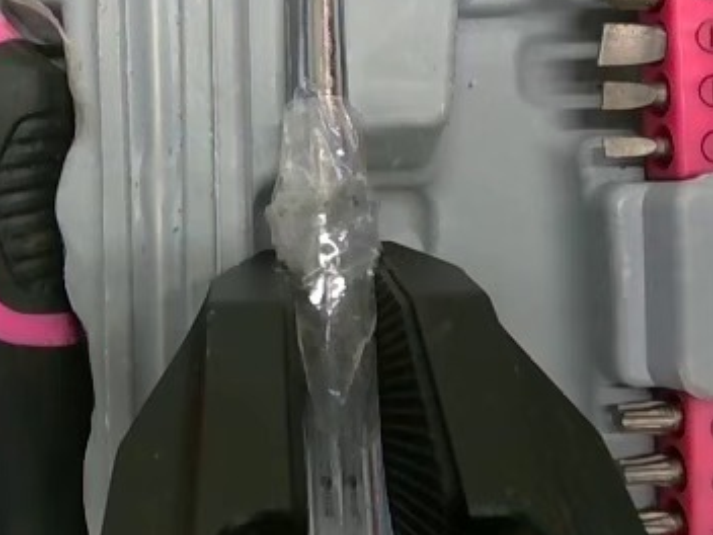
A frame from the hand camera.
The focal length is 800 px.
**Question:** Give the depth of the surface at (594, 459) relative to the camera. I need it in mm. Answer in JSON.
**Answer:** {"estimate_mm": 67}

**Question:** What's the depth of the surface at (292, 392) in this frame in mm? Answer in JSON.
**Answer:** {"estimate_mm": 68}

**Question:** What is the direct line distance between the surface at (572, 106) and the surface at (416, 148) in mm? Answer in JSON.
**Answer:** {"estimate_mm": 26}

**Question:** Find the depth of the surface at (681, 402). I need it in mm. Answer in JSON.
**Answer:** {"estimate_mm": 120}

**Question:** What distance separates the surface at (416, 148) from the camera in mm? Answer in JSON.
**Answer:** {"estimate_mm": 114}

